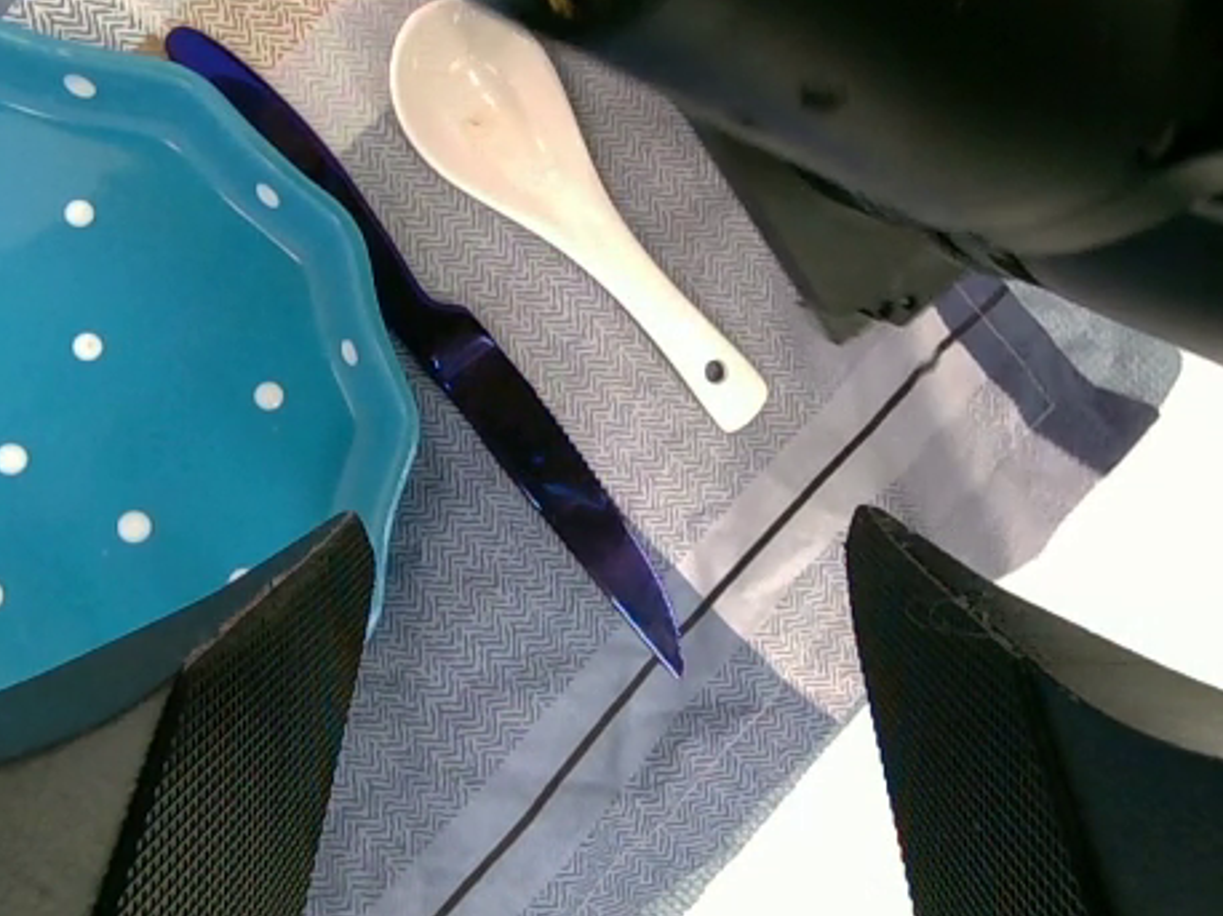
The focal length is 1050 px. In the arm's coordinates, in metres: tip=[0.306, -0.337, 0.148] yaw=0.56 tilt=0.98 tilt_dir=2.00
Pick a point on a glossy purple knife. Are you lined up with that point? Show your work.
Glossy purple knife: pixel (439, 335)
Where the gripper would land, going straight down: (524, 520)
Gap right in the image ≈ -0.022 m
Gap up in the image ≈ 0.047 m
Image right, in the arm's axes = (cos(yaw), sin(yaw)) = (cos(0.56), sin(0.56)) = (0.847, 0.531)
Image up, in the arm's axes = (-sin(yaw), cos(yaw)) = (-0.531, 0.847)
Move = gap right × image right + gap up × image up = -0.022 × (0.847, 0.531) + 0.047 × (-0.531, 0.847) = (-0.044, 0.028) m
Target = tip + move = (0.306, -0.337) + (-0.044, 0.028) = (0.262, -0.309) m
Distance to move = √((-0.044)² + 0.028²) = 0.052 m
Lined up (within 0.02 m)? 0.052 ≥ 0.02, so no
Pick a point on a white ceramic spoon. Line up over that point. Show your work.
White ceramic spoon: pixel (481, 102)
Where the gripper would land, going straight down: (524, 520)
Gap right in the image ≈ -0.011 m
Gap up in the image ≈ 0.106 m
Image right, in the arm's axes = (cos(yaw), sin(yaw)) = (cos(0.56), sin(0.56)) = (0.847, 0.531)
Image up, in the arm's axes = (-sin(yaw), cos(yaw)) = (-0.531, 0.847)
Move = gap right × image right + gap up × image up = -0.011 × (0.847, 0.531) + 0.106 × (-0.531, 0.847) = (-0.066, 0.084) m
Target = tip + move = (0.306, -0.337) + (-0.066, 0.084) = (0.240, -0.253) m
Distance to move = √((-0.066)² + 0.084²) = 0.107 m
Lined up before moving (within 0.02 m)? 0.107 ≥ 0.02, so no
